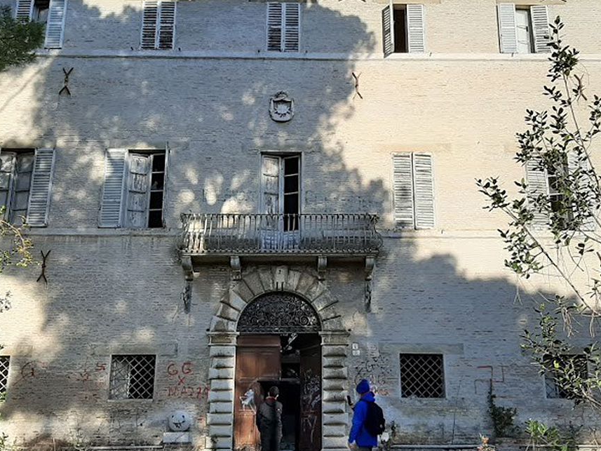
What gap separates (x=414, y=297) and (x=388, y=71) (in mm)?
5325

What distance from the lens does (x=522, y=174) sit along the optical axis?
14382 mm

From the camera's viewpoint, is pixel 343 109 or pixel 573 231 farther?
pixel 343 109

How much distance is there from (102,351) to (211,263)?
282 centimetres

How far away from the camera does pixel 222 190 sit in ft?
46.9

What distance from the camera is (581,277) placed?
13.9 m

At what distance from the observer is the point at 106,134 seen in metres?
14.7

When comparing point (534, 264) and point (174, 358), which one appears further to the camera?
point (174, 358)

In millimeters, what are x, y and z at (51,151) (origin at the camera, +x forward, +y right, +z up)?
(14516, -5560, 1661)

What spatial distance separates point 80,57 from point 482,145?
9.50 m

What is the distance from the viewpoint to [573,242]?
1419 cm

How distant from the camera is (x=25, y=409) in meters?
13.0

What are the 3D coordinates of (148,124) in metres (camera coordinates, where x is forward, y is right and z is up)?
(14.79, -3.46, 2.30)

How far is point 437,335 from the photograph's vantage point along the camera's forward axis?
13.4 meters

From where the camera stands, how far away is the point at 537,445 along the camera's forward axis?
12.0m

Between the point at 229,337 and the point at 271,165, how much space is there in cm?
397

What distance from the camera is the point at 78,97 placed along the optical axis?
1494 cm

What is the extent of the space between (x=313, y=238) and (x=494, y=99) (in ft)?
17.8

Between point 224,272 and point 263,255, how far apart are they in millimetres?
983

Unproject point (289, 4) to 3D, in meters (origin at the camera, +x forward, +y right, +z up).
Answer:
(15.77, -0.27, 5.36)

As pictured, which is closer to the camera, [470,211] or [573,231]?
[573,231]
